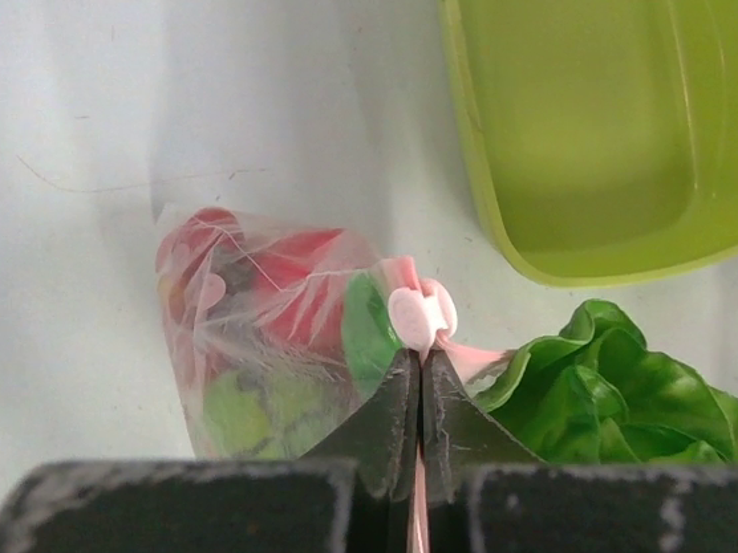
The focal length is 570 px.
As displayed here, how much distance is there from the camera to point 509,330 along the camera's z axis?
1.583 feet

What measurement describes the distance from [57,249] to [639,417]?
393mm

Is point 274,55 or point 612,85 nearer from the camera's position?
point 274,55

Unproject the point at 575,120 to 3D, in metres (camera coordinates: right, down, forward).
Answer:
(0.185, -0.140, 0.496)

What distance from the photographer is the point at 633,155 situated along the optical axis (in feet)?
1.661

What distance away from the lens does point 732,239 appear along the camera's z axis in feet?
1.465

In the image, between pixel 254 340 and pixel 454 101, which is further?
pixel 454 101

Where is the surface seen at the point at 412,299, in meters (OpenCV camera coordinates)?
(0.011, 0.005, 0.135)

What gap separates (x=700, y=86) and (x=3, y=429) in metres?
0.627

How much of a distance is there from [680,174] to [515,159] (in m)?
0.171

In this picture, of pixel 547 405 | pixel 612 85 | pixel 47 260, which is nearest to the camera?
pixel 547 405

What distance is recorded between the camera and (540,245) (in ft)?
1.590

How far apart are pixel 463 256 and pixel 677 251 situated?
183 mm

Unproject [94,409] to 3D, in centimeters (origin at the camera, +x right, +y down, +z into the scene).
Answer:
(-19.2, 9.4, 42.1)

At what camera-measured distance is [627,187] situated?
503mm

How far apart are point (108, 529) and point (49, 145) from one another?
1.479 feet

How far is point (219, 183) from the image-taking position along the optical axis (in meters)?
0.441

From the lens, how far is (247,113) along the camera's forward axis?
447 millimetres

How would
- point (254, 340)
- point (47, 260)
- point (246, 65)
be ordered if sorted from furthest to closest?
1. point (246, 65)
2. point (47, 260)
3. point (254, 340)

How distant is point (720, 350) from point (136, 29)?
575mm

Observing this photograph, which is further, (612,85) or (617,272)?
(612,85)

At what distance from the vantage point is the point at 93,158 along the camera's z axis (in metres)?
0.426

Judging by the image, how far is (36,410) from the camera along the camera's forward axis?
41.5cm
